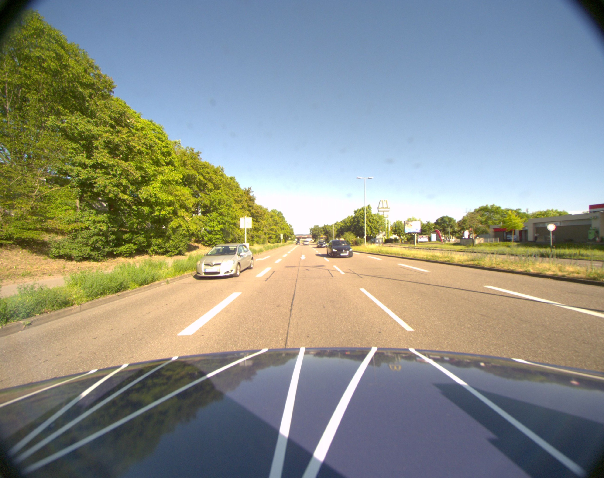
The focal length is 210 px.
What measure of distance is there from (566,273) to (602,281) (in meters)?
1.11

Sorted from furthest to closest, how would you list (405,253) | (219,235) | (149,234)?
(219,235)
(405,253)
(149,234)

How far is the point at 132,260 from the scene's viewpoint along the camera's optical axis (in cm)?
1316

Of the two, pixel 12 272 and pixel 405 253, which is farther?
pixel 405 253

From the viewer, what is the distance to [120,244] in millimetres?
12077

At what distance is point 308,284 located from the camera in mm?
7912

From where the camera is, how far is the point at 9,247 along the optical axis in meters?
9.04

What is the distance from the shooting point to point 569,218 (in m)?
33.1

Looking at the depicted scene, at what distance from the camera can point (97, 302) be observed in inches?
225

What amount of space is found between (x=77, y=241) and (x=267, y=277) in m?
9.27

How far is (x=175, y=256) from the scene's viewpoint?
17.0m

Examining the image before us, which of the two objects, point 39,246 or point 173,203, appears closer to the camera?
point 39,246

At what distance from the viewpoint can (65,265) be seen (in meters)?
9.63

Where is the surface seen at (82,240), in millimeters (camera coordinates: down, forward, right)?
(-28, 9981, -10407)

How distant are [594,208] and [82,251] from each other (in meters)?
55.9

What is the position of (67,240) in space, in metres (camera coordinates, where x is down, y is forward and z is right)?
(-0.02, 11.83, -13.15)

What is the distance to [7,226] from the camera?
8.73m

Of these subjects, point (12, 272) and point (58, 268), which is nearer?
point (12, 272)

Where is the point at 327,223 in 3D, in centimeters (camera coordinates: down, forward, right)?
(-570, 6840, 795)

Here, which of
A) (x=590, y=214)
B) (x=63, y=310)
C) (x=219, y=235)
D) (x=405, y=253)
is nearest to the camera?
(x=63, y=310)

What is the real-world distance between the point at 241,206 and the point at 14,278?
28429mm

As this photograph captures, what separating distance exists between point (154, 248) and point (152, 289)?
28.9 feet

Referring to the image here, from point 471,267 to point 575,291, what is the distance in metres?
4.26
